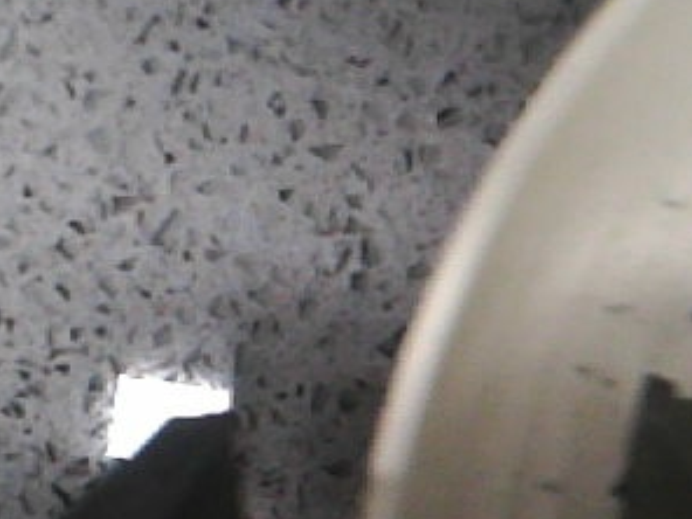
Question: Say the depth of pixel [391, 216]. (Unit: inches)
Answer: 5.2 in.

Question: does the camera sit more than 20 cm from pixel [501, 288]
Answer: Nope.

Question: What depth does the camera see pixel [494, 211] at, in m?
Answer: 0.126 m.

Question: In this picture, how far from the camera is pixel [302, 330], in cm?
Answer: 13.5 cm.

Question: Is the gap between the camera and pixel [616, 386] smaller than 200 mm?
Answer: Yep.

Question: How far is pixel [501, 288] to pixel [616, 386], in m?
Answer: 0.017 m.

